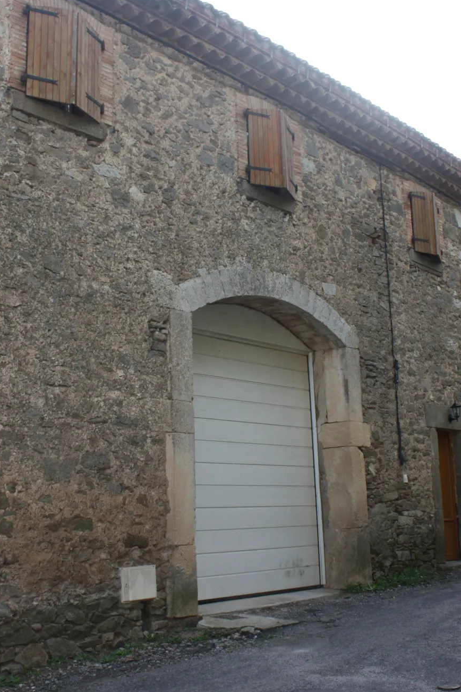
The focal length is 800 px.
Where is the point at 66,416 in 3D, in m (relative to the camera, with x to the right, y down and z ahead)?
(-1.24, 0.53, 5.98)

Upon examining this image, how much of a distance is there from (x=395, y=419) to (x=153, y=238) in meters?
4.15

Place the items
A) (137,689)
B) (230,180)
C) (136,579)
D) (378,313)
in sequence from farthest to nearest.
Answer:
(378,313) > (230,180) > (136,579) > (137,689)

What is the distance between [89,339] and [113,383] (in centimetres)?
41

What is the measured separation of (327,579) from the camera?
8.78 m

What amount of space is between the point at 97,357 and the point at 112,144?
185 cm

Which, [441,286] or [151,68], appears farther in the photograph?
[441,286]

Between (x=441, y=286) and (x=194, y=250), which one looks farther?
(x=441, y=286)

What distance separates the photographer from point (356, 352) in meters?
9.08

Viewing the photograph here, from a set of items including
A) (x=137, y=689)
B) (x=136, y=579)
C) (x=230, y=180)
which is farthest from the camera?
(x=230, y=180)

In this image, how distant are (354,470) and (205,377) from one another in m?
2.10

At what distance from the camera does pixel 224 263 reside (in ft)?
24.7

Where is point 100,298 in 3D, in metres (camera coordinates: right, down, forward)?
(-1.05, -0.38, 6.36)

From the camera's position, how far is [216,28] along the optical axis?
7.57 metres

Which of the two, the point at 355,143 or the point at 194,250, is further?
the point at 355,143

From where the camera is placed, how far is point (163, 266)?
6.94 metres

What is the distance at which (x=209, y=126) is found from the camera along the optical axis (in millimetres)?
7671

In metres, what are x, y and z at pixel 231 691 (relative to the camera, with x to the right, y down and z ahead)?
(0.01, 2.02, 4.77)

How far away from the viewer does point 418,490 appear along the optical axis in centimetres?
980

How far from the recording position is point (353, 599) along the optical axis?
809 centimetres

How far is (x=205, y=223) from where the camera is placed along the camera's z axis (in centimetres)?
740

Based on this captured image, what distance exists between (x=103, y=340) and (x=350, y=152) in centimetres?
470

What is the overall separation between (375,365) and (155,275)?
3529 mm
